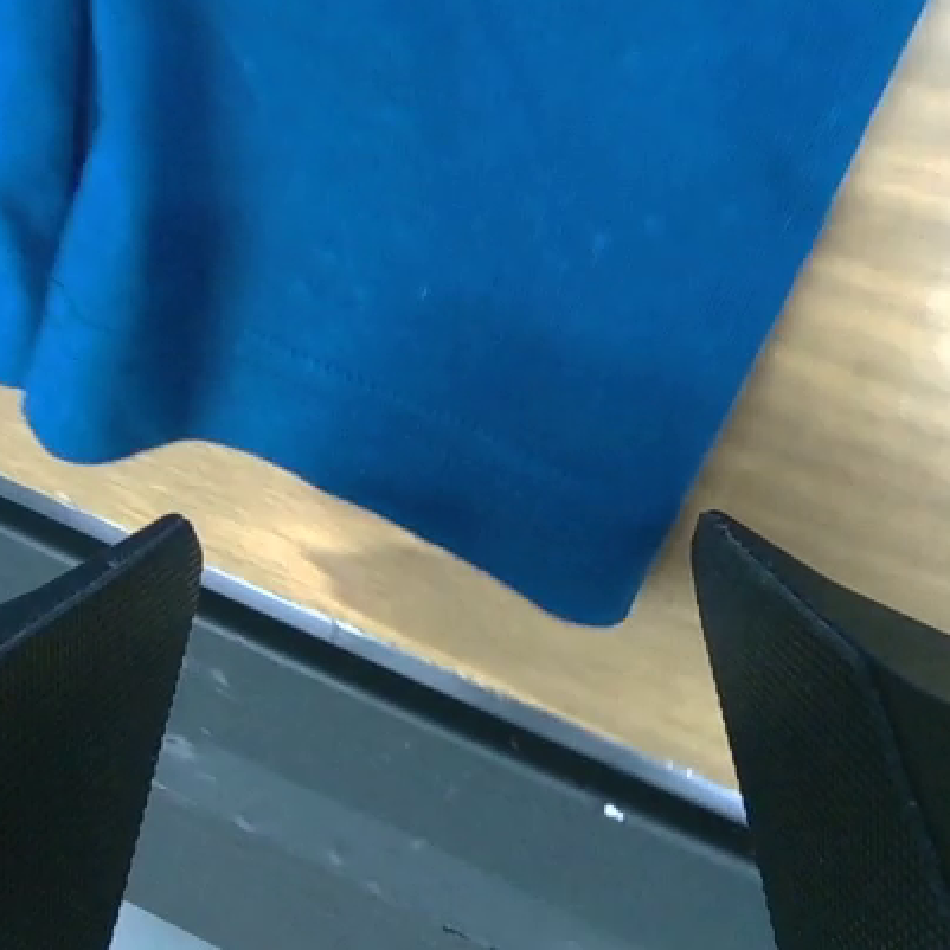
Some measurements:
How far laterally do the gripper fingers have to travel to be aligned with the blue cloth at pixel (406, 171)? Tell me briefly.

0.5 centimetres left, roughly.

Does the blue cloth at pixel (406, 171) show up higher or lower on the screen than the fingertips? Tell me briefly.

In the photo, the blue cloth at pixel (406, 171) appears higher than the fingertips.

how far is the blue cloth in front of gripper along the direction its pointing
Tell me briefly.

Roughly 4.2 centimetres.

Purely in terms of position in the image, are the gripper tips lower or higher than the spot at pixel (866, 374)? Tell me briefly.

The gripper tips are lower in the image.

